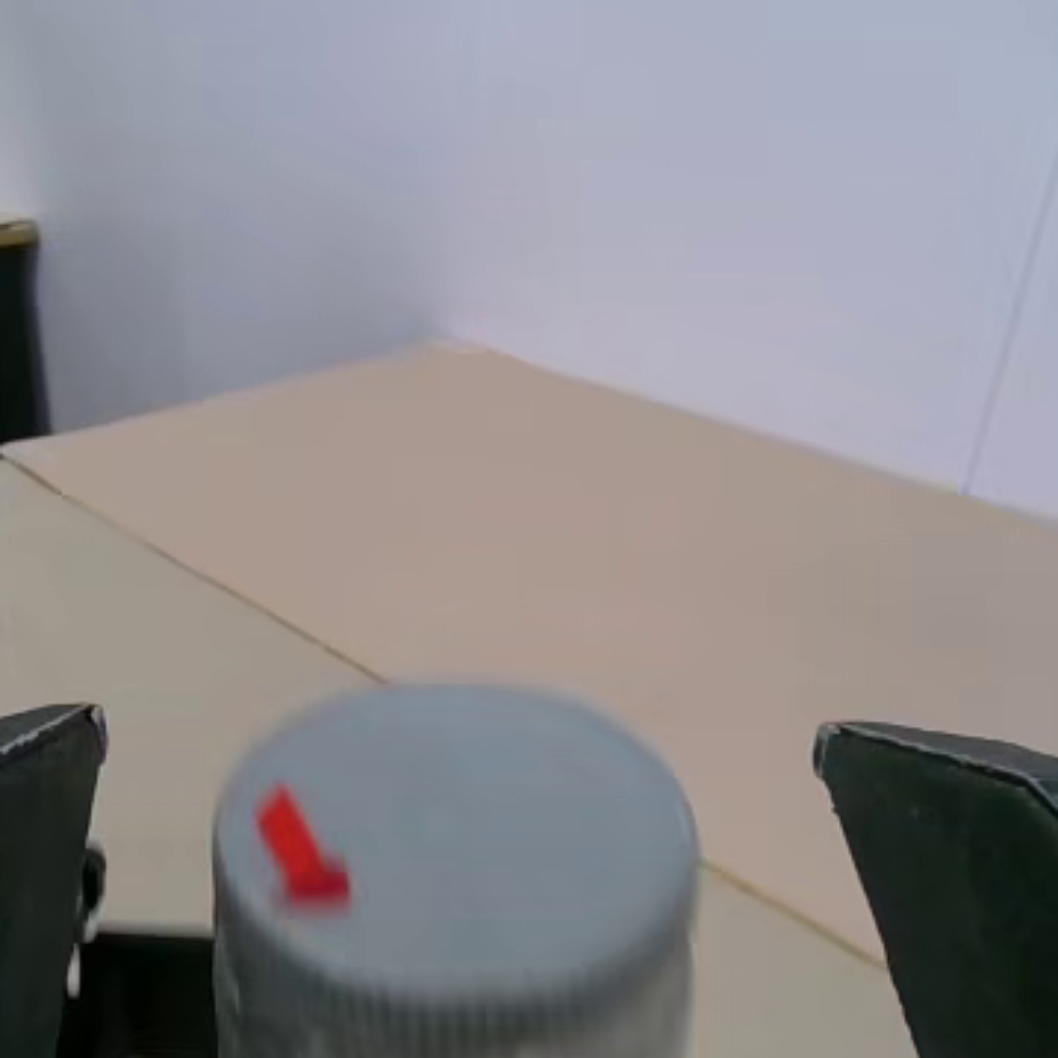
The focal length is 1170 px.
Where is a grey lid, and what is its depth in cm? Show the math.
Position in the image: (514, 835)
Edges: (216, 853), (696, 853)
Size in pixels = 696 - 216 = 480 px
True size ≈ 4.4 cm
Distance = focal length × true size / size in pixels = 1170 × 4.4 / 480 = 10.7 cm
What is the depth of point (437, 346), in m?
0.910
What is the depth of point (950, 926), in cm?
8.2
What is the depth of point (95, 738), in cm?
10.3
